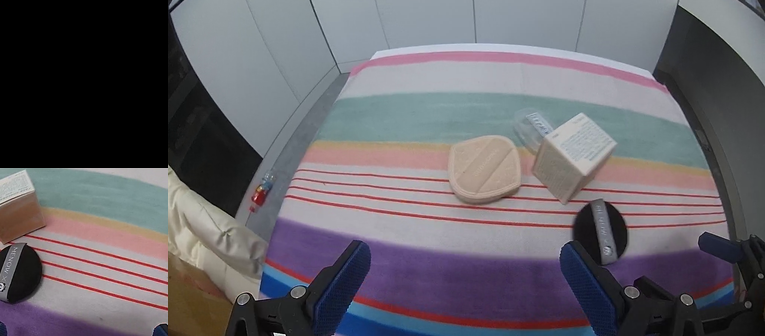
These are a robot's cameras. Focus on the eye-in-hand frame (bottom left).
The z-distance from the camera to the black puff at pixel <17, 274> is 14.2 cm.
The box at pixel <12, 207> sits 14.4 cm from the camera.
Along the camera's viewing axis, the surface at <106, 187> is 21.8 cm out.
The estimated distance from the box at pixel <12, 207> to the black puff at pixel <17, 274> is 5.9 cm.
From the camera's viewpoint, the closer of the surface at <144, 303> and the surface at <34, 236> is the surface at <144, 303>.
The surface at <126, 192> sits 21.2 cm from the camera.
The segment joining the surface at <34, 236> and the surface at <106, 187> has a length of 11.1 cm.
